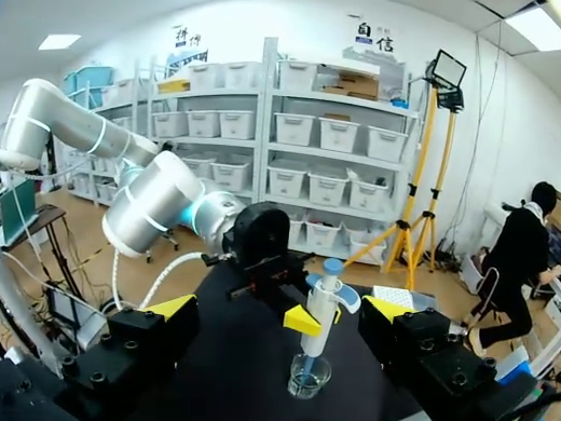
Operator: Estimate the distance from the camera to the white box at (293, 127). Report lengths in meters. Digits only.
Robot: 1.6
